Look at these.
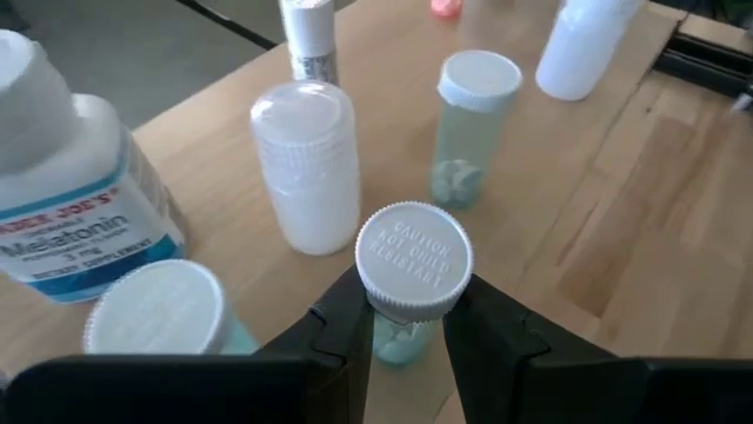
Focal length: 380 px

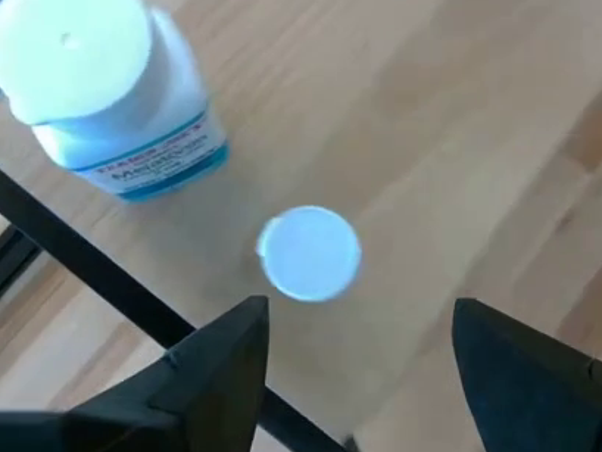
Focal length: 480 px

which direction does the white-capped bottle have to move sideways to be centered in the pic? right
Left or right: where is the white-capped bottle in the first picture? right
